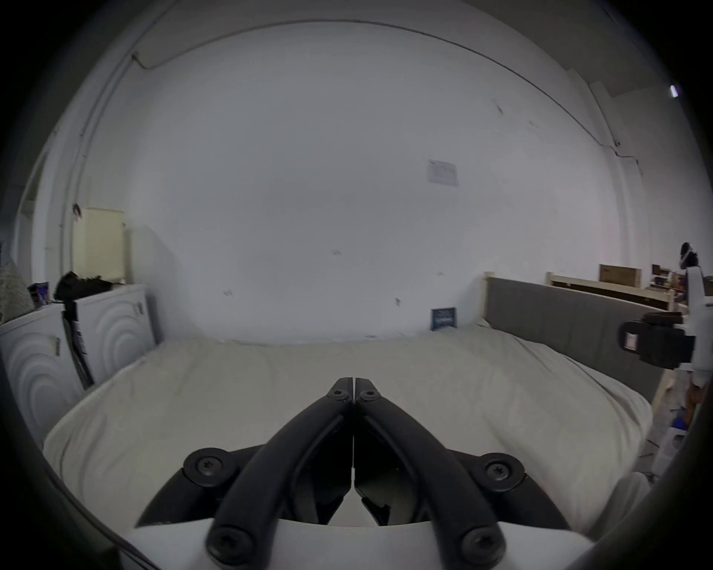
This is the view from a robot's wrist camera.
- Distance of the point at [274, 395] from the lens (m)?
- 0.584m.
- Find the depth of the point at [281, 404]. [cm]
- 54.2cm.
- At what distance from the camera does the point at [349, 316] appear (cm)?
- 117.2cm.
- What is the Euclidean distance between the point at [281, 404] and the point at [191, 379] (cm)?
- 40.2cm.
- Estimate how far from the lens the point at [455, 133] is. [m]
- 1.111m.
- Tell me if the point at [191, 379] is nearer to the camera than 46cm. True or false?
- False.
